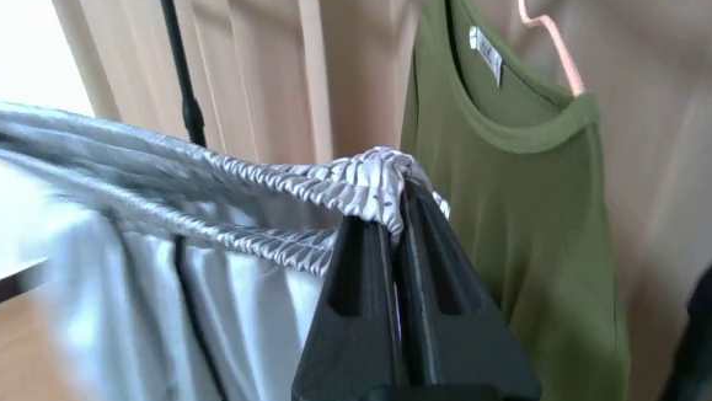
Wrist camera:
Q: Distance of the surface at (696, 95) from the lens (cm)? Leave out the unit.
A: 34.5
Q: does the surface at (212, 112) sit further than 200 centimetres away from the lens
A: no
Q: Find the depth of the surface at (154, 37). [cm] Leave out the unit.
A: 82.7
Q: Is the surface at (673, 113) or is the surface at (228, 21) the farther one from the camera?
A: surface at (228, 21)
Q: What's the depth to the surface at (242, 139) (cm)? Leave out the unit.
A: 81.0
Q: What is the direct line distance between the surface at (228, 21) and the surface at (233, 67) (cm)? Leave out the unit.
A: 7.7
Q: Depth of the surface at (233, 67) from the viewer (cm)? Leave out the unit.
A: 73.4
Q: Determine the distance from the surface at (696, 95) to the surface at (673, 113). [cm] Leave out the unit.
A: 2.2
